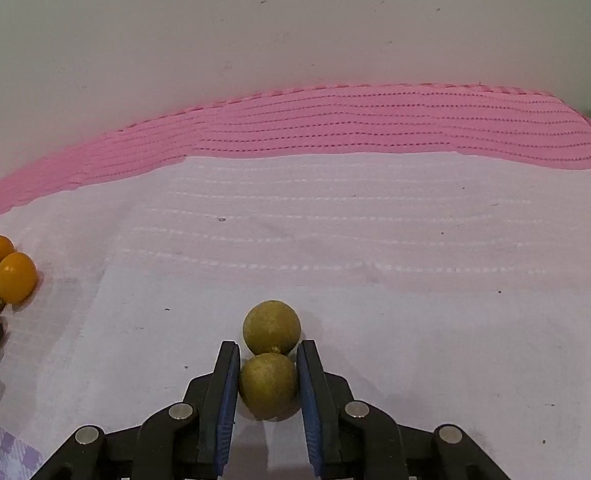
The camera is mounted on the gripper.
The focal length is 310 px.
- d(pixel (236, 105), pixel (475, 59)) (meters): 0.301
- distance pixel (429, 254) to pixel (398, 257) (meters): 0.017
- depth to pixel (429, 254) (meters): 0.152
